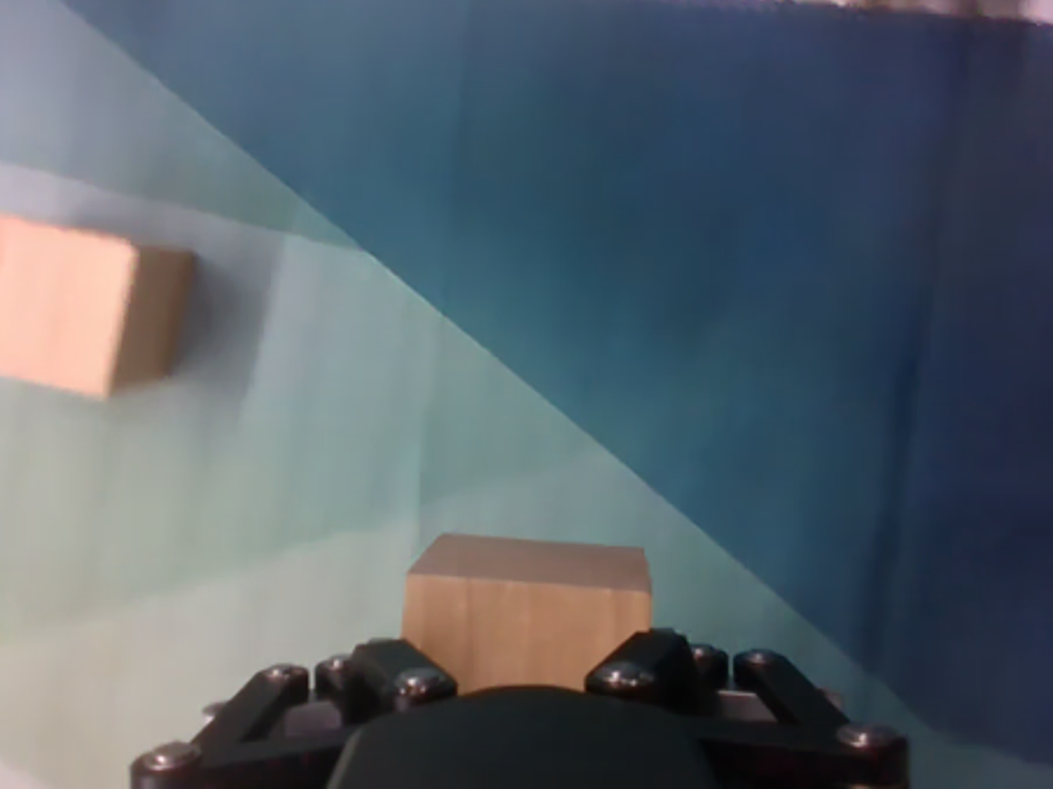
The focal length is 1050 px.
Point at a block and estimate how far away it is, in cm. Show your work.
Location: (73, 309)
Endpoints: (56, 389), (90, 232)
Size in the image = √((90 − 56)² + (389 − 232)²) = 161 px
Actual size ≈ 6.1 cm
Distance from the camera = focal length × actual size ÷ size in the image = 1050 × 6.1 ÷ 161 = 39.8 cm
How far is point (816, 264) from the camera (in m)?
0.45
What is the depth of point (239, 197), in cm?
45.3
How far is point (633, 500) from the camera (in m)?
0.46
